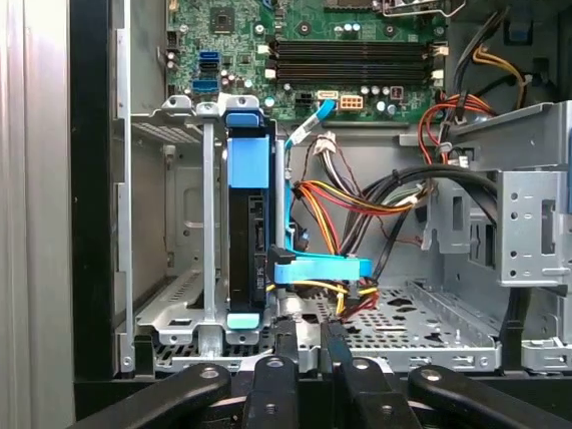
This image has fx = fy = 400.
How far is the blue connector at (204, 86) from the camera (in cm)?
35.6
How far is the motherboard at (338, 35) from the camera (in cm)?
34.9
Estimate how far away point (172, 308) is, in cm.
24.0
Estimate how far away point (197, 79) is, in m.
0.35
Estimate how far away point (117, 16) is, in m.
0.20
